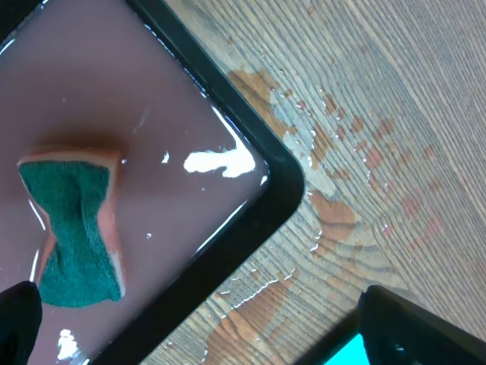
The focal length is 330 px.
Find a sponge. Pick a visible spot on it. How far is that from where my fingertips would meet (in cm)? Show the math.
Where the fingertips would meet: pixel (196, 300), depth ~ 9.5 cm
Sponge: pixel (68, 175), depth ~ 17.7 cm
Ahead = object depth - fingertip depth = 17.7 - 9.5 = 8.2 cm
Right of the fingertips ~ -7.0 cm
Down from the fingertips ~ -3.8 cm
Straight-line distance = sqrt(ahead**2 + right**2 + down**2) = sqrt(8.2**2 + (-7.0)**2 + (-3.8)**2) = 11.4 cm
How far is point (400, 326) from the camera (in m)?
0.077
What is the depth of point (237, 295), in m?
0.257
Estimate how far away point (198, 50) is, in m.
0.170
